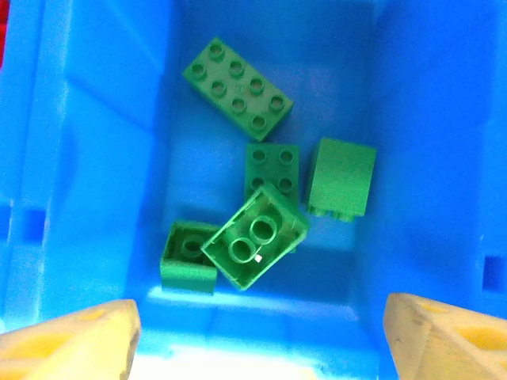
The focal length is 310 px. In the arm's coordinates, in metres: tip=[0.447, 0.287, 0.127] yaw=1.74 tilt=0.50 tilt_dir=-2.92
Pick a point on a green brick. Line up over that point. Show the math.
Green brick: at (266, 229)
Spot straight below the gripper: (264, 270)
Offset right in the picture ≈ 0.002 m
Offset up in the picture ≈ 0.021 m
Picture right, in the arm's axes = (cos(yaw), sin(yaw)) = (cos(1.74), sin(1.74)) = (-0.168, 0.986)
Picture up, in the arm's axes = (-sin(yaw), cos(yaw)) = (-0.986, -0.168)
Move = offset right × picture right + offset up × picture up = 0.002 × (-0.168, 0.986) + 0.021 × (-0.986, -0.168) = (-0.021, -0.002) m
Target = tip + move = (0.447, 0.287) + (-0.021, -0.002) = (0.426, 0.285) m
Distance to move = √((-0.021)² + (-0.002)²) = 0.021 m
Lined up to begin with (within 0.02 m)? 0.021 ≥ 0.02, so no
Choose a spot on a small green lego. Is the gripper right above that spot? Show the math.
Small green lego: at (272, 162)
Spot straight below the gripper: (264, 270)
Offset right in the picture ≈ 0.005 m
Offset up in the picture ≈ 0.059 m
Picture right, in the arm's axes = (cos(yaw), sin(yaw)) = (cos(1.74), sin(1.74)) = (-0.168, 0.986)
Picture up, in the arm's axes = (-sin(yaw), cos(yaw)) = (-0.986, -0.168)
Move = offset right × picture right + offset up × picture up = 0.005 × (-0.168, 0.986) + 0.059 × (-0.986, -0.168) = (-0.059, -0.005) m
Target = tip + move = (0.447, 0.287) + (-0.059, -0.005) = (0.388, 0.282) m
Distance to move = √((-0.059)² + (-0.005)²) = 0.059 m
Lined up (within 0.02 m)? 0.059 ≥ 0.02, so no
